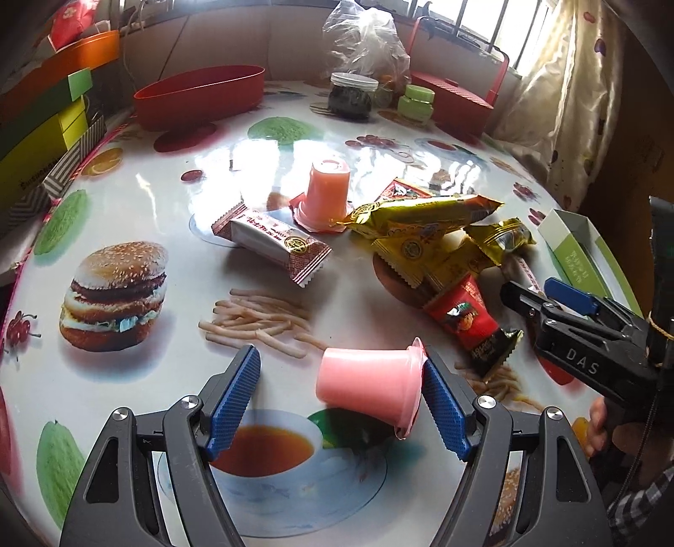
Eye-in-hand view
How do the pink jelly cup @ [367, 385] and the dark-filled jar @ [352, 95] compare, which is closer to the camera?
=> The pink jelly cup.
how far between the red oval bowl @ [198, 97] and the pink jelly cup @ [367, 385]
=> 0.349 m.
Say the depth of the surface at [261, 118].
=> 0.279 m.
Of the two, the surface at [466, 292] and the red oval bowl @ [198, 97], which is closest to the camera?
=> The surface at [466, 292].
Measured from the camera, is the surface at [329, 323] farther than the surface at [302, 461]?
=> Yep.
